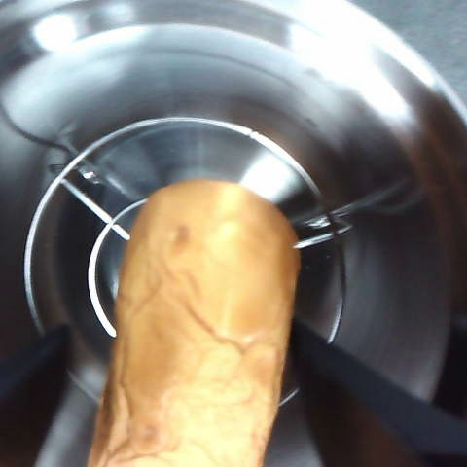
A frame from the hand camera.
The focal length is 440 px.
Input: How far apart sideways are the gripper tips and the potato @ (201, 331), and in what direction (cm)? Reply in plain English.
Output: Measured sideways from the fingers, the position of the potato @ (201, 331) is 0.4 cm to the right.
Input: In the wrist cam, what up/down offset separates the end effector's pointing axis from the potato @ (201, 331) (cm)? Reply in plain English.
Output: The up/down move of the end effector in its own frame that lines it up with the potato @ (201, 331) is 1.5 cm up.
